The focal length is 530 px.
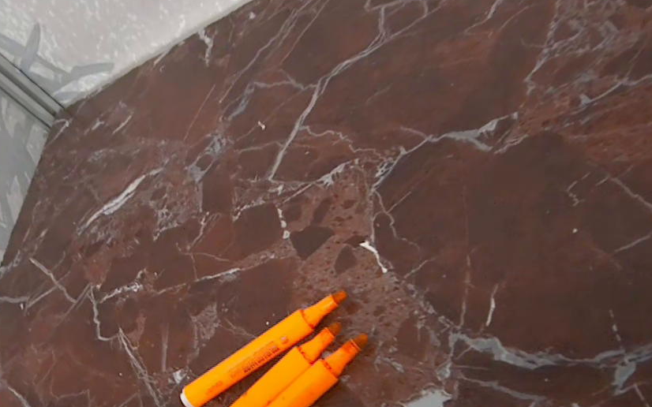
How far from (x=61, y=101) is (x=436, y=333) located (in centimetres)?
67.4

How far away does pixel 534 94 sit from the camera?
34.3 centimetres

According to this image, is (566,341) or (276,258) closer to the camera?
(566,341)

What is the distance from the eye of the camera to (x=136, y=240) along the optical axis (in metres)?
0.467

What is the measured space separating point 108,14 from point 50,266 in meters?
0.293

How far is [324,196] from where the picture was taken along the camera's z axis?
1.243ft

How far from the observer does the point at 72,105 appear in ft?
2.290

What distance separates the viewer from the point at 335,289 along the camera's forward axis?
0.334 metres

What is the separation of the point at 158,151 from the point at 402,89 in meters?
0.245

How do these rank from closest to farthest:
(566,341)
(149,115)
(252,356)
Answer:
(566,341) → (252,356) → (149,115)

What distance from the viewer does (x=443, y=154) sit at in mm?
350

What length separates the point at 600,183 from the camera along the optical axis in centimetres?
29.8

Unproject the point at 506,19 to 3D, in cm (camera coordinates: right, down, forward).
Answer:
(9.6, -9.6, 38.1)

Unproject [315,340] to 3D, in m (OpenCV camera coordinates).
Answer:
(-0.007, 0.074, 0.308)

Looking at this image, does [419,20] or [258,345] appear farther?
[419,20]

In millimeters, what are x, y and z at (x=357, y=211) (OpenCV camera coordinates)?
(16, 7, 358)

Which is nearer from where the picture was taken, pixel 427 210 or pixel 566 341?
pixel 566 341

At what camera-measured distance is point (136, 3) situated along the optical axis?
24.54 inches

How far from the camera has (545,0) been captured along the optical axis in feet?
1.226

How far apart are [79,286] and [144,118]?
0.620ft

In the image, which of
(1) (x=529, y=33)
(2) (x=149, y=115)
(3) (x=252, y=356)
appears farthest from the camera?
(2) (x=149, y=115)

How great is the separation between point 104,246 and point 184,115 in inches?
5.65

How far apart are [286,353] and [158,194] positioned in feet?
0.744
